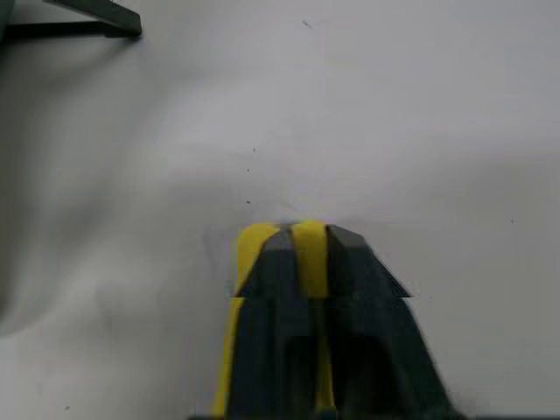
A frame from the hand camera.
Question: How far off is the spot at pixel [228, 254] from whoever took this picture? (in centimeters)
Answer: 10.6 cm.

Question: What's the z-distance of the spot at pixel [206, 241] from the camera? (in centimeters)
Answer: 10.8 cm.

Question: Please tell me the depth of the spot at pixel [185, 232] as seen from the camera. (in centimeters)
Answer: 10.9 cm.

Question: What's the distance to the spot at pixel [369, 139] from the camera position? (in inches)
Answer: 4.7 in.

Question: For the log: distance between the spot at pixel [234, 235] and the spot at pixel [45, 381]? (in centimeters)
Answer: 6.6 cm.

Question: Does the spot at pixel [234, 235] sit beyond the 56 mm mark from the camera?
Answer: Yes.

